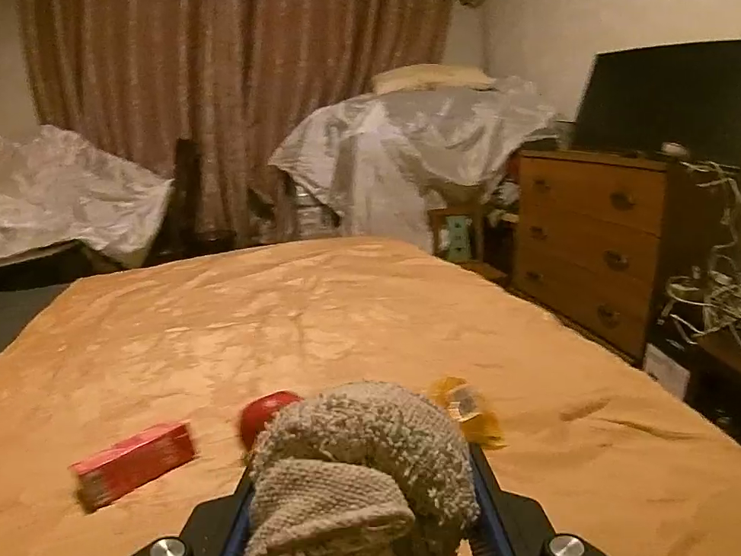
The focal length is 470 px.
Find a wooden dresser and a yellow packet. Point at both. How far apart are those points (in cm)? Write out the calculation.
Wooden dresser: pixel (608, 228), depth ≈ 129.8 cm
Yellow packet: pixel (455, 396), depth ≈ 47.1 cm
Offset across the image ≈ 78.7 cm
Depth offset = 129.8 - 47.1 = 82.7 cm
Distance = √(offset across the image² + depth offset²) = √(78.7² + 82.7²) = 114.2 cm
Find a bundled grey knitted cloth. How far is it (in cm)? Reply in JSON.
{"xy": [362, 506], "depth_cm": 8.2}
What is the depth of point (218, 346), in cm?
73.8
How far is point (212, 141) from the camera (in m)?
2.234
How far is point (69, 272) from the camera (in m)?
1.507
